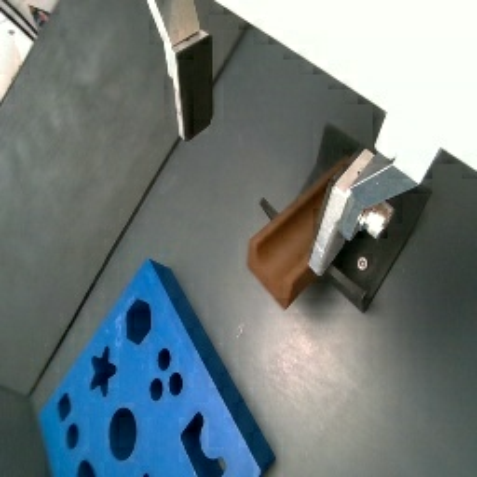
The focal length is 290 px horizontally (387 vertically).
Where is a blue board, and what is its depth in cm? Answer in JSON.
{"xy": [149, 395], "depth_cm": 33.3}
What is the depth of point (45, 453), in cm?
43.7
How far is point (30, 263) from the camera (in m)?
0.44
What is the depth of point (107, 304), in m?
0.46
